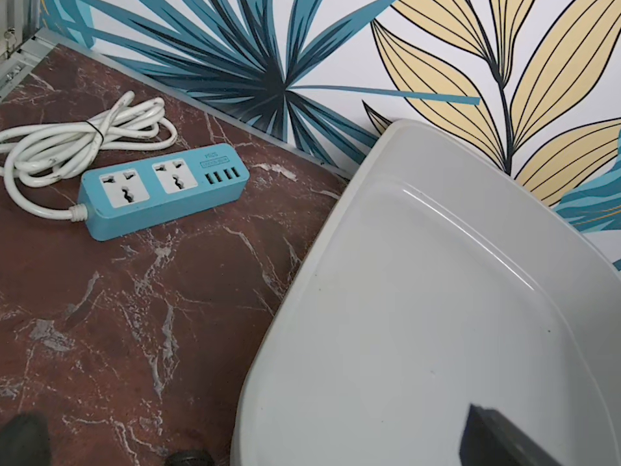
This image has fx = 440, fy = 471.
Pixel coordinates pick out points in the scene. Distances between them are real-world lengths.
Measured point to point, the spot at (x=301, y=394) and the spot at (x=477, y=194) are 33.7 cm apart.
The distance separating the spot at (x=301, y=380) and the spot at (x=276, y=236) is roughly 13.6 cm.
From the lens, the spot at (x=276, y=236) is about 45.0 cm away.
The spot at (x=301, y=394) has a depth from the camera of 36.7 cm.
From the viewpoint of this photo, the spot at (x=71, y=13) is 46.0 cm away.
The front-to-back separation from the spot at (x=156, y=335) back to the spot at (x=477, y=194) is 23.3 cm.
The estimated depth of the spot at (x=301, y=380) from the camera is 37.2 cm.
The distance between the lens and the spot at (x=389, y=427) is 39.2 cm.
